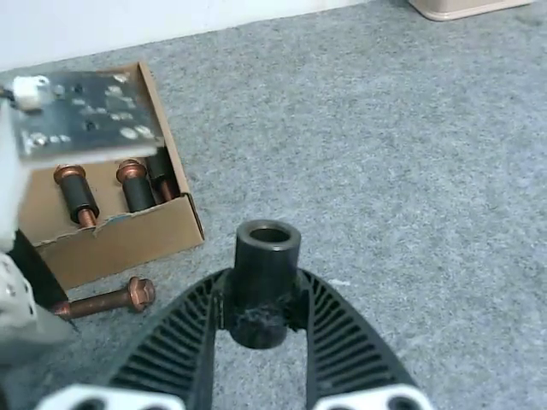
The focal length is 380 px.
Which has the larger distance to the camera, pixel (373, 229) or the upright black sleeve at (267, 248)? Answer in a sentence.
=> Seen from the camera, of pixel (373, 229) and the upright black sleeve at (267, 248) the further one is pixel (373, 229).
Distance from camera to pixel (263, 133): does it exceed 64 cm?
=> no
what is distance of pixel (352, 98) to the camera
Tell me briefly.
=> The camera sees pixel (352, 98) at a depth of 35 cm.
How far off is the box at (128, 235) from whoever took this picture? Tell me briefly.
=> The depth of the box at (128, 235) is 23 cm.
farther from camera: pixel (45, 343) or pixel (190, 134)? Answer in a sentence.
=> When pixel (45, 343) and pixel (190, 134) are compared by camera distance, the farther is pixel (190, 134).
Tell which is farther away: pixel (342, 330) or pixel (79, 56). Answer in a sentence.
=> Comparing pixel (342, 330) with pixel (79, 56), the object at greater depth is pixel (79, 56).
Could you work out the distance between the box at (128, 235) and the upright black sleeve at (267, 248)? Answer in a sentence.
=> Going straight from the box at (128, 235) to the upright black sleeve at (267, 248) covers 16 cm.
